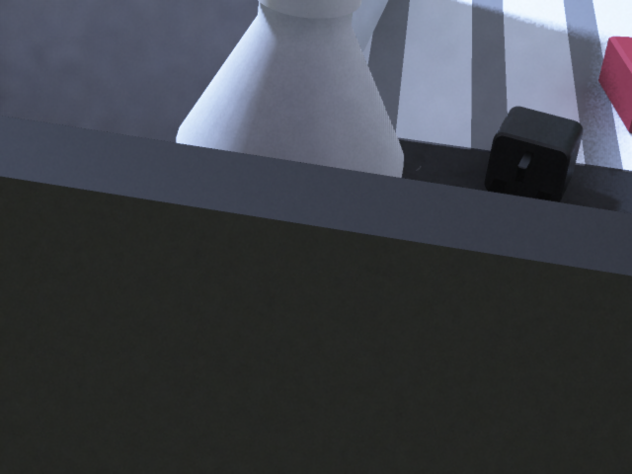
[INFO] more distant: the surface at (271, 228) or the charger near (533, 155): The charger near (533, 155).
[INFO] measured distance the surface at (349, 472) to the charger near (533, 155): 41.0 centimeters.
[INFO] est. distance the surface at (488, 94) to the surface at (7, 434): 52.8 centimeters.
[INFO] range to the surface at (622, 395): 23.7 centimeters.
